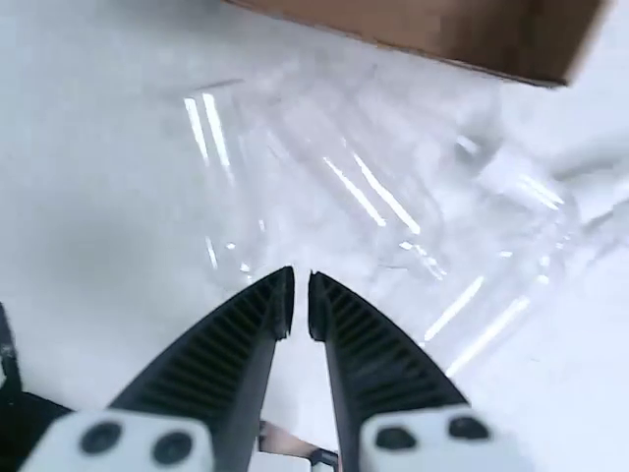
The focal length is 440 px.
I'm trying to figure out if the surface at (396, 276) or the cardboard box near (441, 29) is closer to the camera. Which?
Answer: the cardboard box near (441, 29)
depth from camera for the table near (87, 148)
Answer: ~21.6 cm
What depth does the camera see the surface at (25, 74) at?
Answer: ~20.4 cm
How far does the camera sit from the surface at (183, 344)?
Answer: ~10.2 cm
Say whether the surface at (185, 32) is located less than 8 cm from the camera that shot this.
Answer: no
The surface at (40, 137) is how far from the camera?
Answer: ~21.4 cm
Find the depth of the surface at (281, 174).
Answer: ~21.9 cm
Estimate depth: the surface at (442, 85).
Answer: ~20.5 cm
